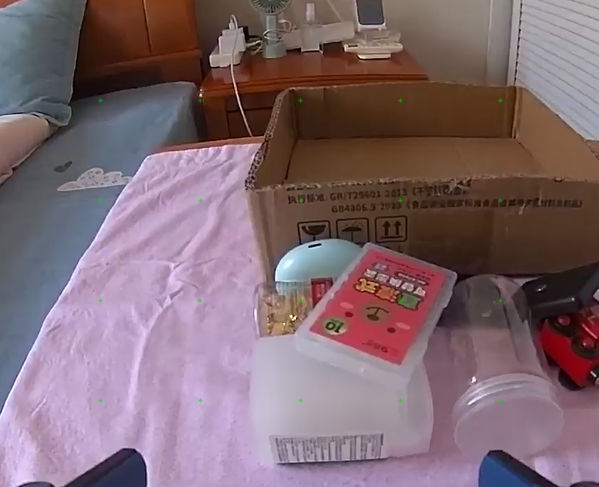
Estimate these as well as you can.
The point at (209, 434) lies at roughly 25.2 centimeters from the camera.
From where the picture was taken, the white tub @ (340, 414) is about 21.3 centimeters away.
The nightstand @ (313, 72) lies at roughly 104.5 centimeters from the camera.
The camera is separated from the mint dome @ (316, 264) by 30.3 centimeters.
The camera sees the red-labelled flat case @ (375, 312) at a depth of 24.1 centimeters.
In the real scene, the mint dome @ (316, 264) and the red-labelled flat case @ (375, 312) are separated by 7.1 centimeters, point to point.
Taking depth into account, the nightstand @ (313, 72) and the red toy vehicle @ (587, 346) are 91.5 centimeters apart.
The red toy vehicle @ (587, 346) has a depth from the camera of 24.0 centimeters.
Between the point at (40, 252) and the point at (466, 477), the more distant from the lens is the point at (40, 252).
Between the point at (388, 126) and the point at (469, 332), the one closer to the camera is the point at (469, 332).
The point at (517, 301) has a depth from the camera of 25.6 centimeters.
